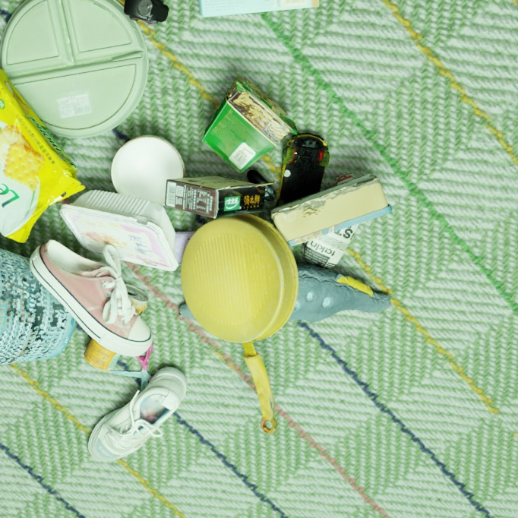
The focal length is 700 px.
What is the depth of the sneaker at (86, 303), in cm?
106.7
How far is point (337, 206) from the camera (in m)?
1.02
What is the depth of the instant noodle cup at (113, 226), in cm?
108.2
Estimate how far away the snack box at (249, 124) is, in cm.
104.3
